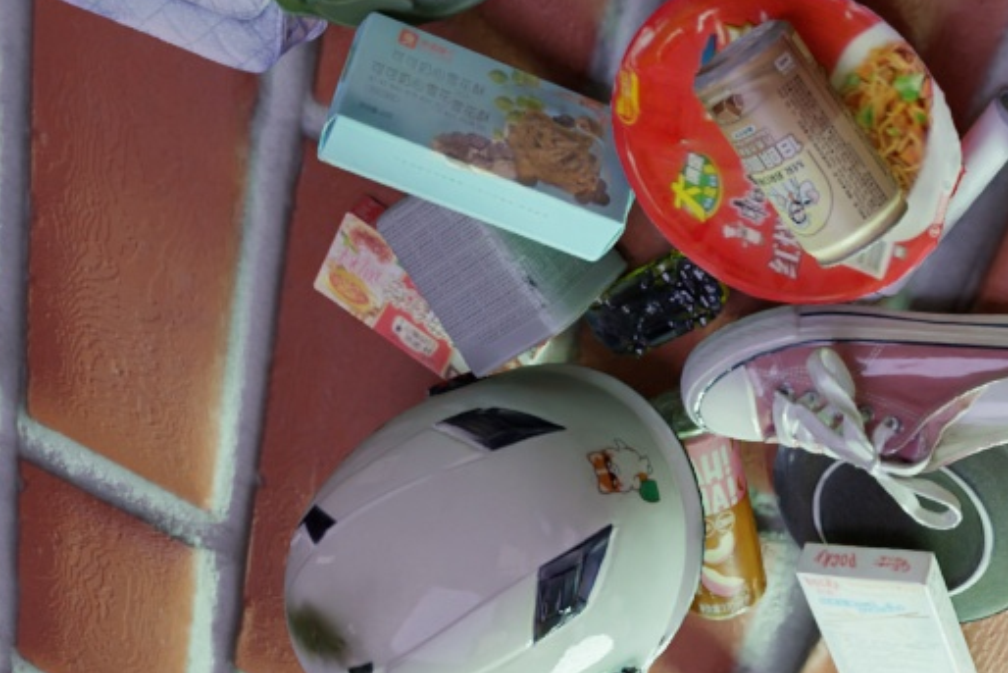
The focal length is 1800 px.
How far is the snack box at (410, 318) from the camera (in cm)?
116.8
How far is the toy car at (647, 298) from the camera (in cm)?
108.6
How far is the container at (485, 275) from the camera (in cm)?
107.9
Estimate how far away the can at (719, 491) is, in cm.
113.7
